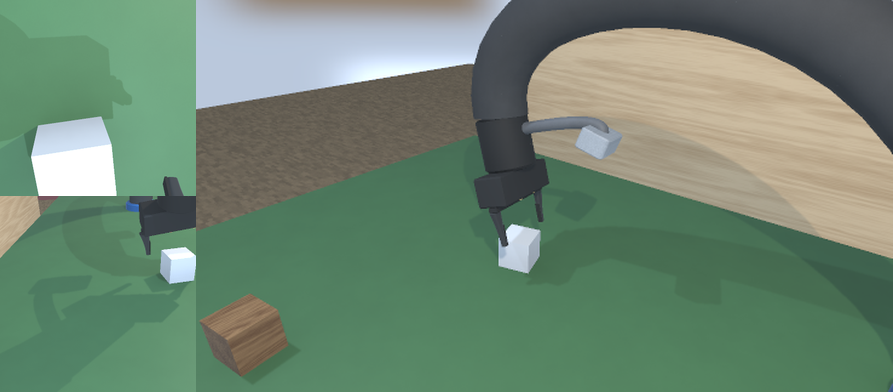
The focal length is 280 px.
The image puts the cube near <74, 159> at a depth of 0.15 m.
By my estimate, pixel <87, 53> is 0.17 m from the camera.
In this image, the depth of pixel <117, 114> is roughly 0.19 m.
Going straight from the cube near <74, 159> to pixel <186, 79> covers 0.09 m.
